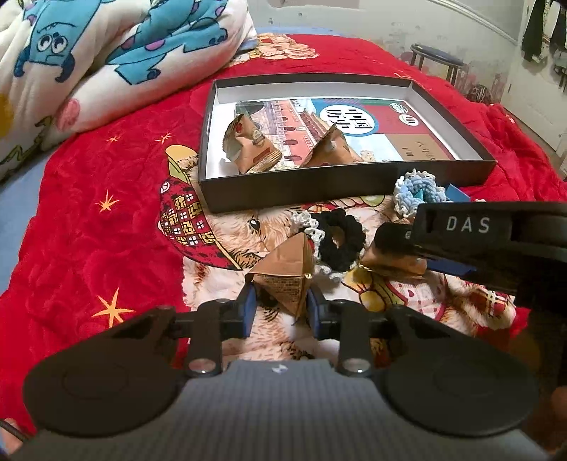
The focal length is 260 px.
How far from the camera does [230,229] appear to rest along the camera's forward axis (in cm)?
21.7

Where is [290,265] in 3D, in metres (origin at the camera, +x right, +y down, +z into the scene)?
(0.005, 0.020, 0.131)

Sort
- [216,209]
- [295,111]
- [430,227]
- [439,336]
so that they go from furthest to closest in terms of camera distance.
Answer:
1. [295,111]
2. [216,209]
3. [430,227]
4. [439,336]

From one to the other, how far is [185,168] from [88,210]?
11.2cm

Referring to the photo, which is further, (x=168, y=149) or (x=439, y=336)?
(x=168, y=149)

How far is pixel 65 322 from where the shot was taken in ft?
0.456

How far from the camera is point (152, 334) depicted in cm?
7.1

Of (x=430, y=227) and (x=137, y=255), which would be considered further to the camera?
(x=137, y=255)

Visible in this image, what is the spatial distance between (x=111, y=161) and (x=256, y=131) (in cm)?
18.7

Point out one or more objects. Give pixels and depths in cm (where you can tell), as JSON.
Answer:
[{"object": "stool", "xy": [436, 60], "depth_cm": 94.6}, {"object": "red bedspread", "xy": [88, 231], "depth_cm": 18.7}, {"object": "book", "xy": [361, 124], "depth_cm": 31.3}, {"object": "black open box", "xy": [354, 181], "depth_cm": 22.0}, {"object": "folded cartoon quilt", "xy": [106, 60], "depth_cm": 32.2}, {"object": "black scrunchie", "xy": [337, 244]}]

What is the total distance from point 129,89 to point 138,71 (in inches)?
1.28

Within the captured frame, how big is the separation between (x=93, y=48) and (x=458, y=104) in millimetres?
618

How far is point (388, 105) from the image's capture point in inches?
13.80

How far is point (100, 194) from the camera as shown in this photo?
23.0 centimetres

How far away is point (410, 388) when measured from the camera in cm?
4.7

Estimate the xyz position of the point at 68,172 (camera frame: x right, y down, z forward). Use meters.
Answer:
(-0.247, -0.061, 0.231)

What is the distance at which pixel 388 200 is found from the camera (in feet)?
0.769

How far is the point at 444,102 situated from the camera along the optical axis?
1.158ft
